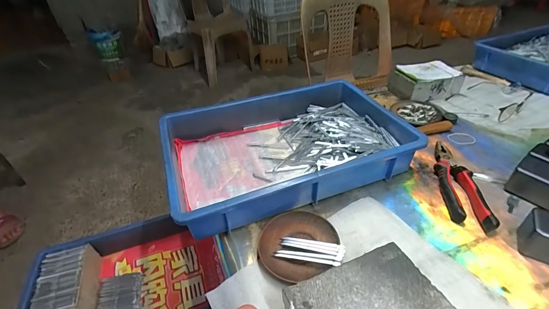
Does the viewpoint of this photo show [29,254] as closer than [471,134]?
No

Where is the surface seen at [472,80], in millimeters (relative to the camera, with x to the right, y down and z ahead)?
(554, -207, 818)

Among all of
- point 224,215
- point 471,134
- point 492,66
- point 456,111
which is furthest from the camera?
point 492,66

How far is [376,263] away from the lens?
0.346 m

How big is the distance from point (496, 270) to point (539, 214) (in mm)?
97

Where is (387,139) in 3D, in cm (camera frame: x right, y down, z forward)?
(22.0, -2.8, 56.6)

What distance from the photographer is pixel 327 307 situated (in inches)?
12.22

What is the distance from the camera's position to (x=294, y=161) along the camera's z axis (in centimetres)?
56.9

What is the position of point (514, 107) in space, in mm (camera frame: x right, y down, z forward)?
(538, -105, 656)

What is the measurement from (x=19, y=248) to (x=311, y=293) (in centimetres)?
132.5

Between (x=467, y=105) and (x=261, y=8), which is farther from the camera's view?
(x=261, y=8)

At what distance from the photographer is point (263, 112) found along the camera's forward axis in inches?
26.11

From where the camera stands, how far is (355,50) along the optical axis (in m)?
2.241

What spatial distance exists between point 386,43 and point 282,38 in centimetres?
111.3

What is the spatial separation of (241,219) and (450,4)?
2661 millimetres

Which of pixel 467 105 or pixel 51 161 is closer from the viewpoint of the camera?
pixel 467 105

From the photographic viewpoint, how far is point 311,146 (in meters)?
0.597

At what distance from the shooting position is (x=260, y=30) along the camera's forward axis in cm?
205.2

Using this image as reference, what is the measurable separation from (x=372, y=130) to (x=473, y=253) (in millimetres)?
272

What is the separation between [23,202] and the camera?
135.4cm

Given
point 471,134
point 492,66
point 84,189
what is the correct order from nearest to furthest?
point 471,134 < point 492,66 < point 84,189

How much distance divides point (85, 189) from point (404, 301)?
1.421 meters

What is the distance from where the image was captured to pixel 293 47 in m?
2.161
